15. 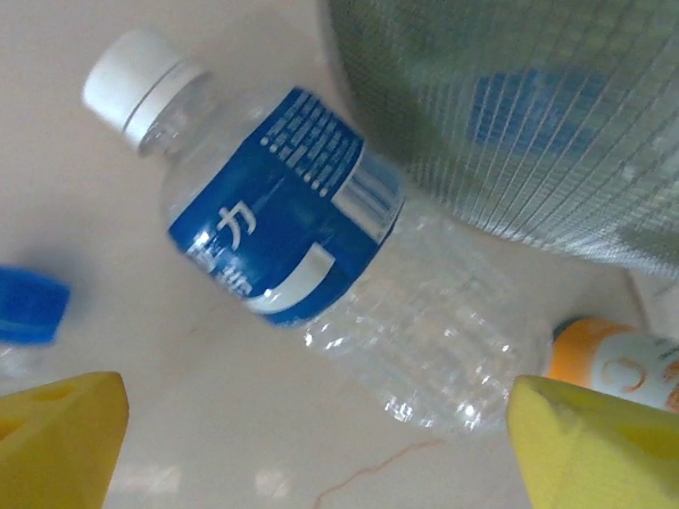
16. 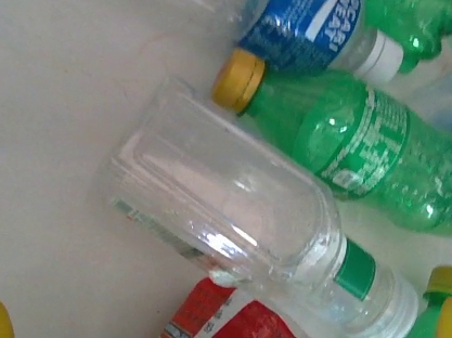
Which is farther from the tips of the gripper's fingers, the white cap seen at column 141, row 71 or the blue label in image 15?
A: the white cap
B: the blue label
A
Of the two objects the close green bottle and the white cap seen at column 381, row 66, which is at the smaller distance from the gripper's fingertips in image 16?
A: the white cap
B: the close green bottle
A
